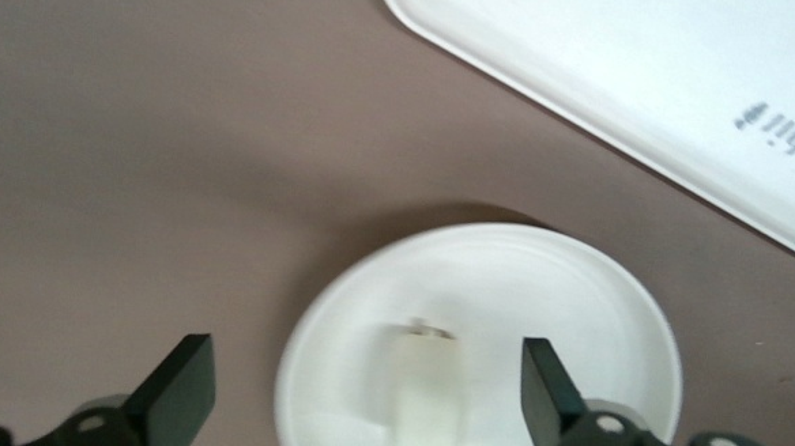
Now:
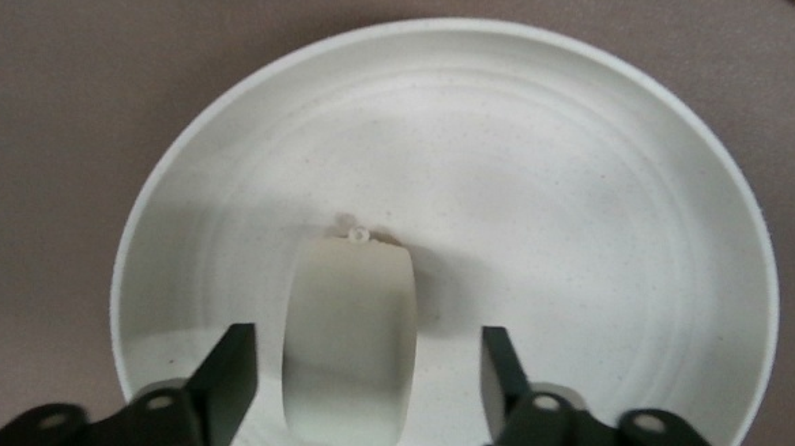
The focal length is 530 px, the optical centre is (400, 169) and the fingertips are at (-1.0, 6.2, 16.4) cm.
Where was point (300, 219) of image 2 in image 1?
[388, 320]
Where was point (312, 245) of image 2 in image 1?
[397, 337]
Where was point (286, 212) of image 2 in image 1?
[380, 316]
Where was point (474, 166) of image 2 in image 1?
[501, 291]
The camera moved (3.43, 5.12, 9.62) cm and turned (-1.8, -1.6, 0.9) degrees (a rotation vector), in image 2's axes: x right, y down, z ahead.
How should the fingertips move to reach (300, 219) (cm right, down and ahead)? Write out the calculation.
Same point in image 1: (388, 320)
Lens distortion: small
With the camera's turn undone = (388, 320) rotated by (1.8, 1.6, -0.9) degrees = (405, 302)
Shift in x = 405 - 300 = 105 px
Pixels from centre = 405 - 400 = 5 px
Depth = (focal length * move right - pixels from centre * move ahead) / shift = (530 * 3.43 - 5 * 9.62) / 105 = (1817.9 - 48.1) / 105 = 1769.8 / 105 = 16.9 cm
Right of the camera = (x - centre x) * depth / focal length = (300 - 400) * 16.9 / 530 = -3.2 cm
Down from the camera = (y - centre y) * depth / focal length = (219 - 169) * 16.9 / 530 = 1.6 cm
From the fingertips = (right, down, depth) - fingertips = (-3.2, 1.6, 16.9) - (-1.0, 6.2, 16.4) = (-2.2, -4.6, 0.5) cm
Would closing now pinch that exact spot? no
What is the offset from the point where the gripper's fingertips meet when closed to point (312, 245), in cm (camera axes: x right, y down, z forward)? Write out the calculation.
Same point in image 1: (397, 337)
Lens distortion: small
With the camera's turn undone = (397, 337) rotated by (1.8, 1.6, -0.9) degrees = (414, 319)
Shift in x = 414 - 312 = 102 px
Pixels from centre = 414 - 400 = 14 px
Depth = (focal length * move right - pixels from centre * move ahead) / shift = (530 * 3.43 - 14 * 9.62) / 102 = (1817.9 - 134.68) / 102 = 1683.22 / 102 = 16.5 cm
Right of the camera = (x - centre x) * depth / focal length = (312 - 400) * 16.5 / 530 = -2.7 cm
Down from the camera = (y - centre y) * depth / focal length = (245 - 169) * 16.5 / 530 = 2.4 cm
From the fingertips = (right, down, depth) - fingertips = (-2.7, 2.4, 16.5) - (-1.0, 6.2, 16.4) = (-1.7, -3.8, 0.1) cm
Would closing now pinch that exact spot? no
